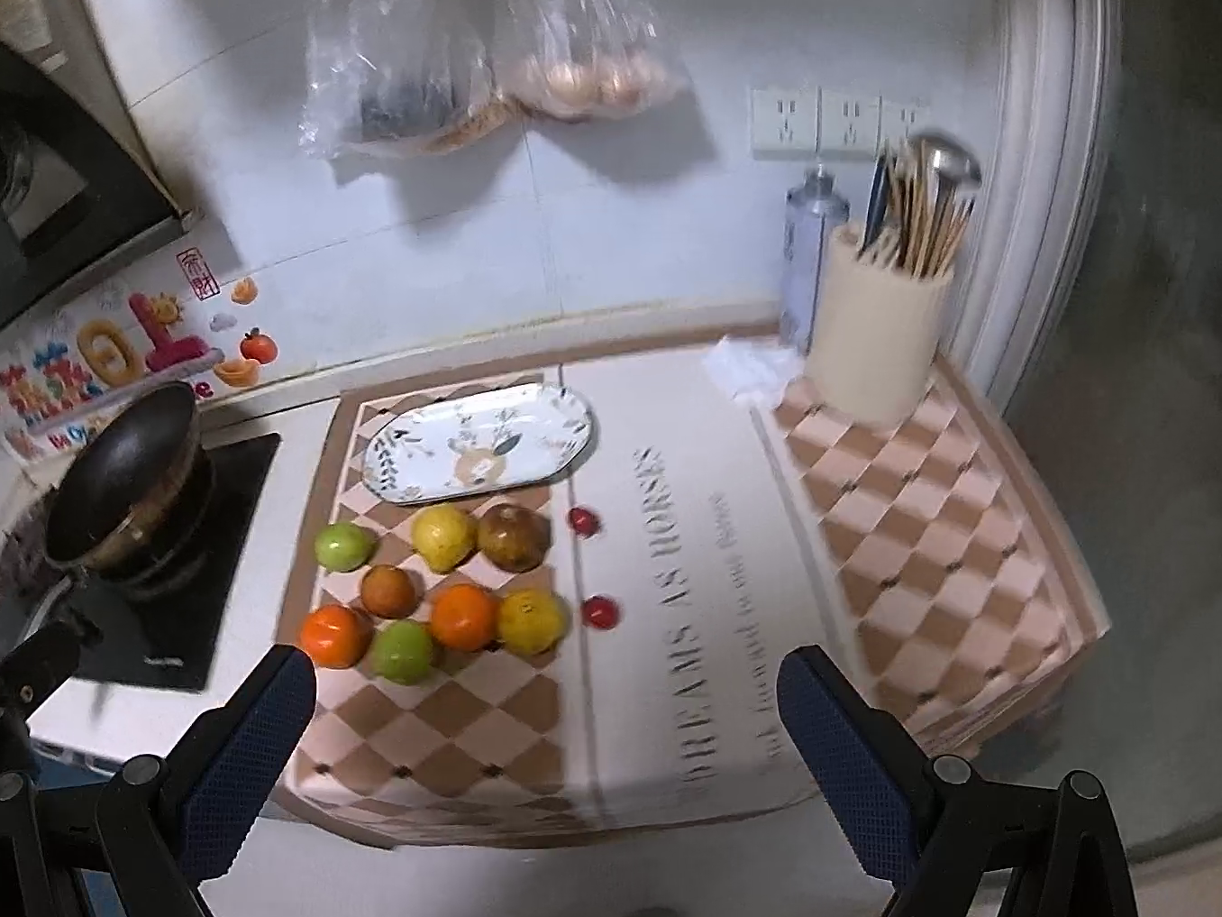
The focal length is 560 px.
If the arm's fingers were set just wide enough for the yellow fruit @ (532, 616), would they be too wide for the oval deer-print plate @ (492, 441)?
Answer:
no
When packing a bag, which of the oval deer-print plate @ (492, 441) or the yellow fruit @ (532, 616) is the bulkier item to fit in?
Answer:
the oval deer-print plate
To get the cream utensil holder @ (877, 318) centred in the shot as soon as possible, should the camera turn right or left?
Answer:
right
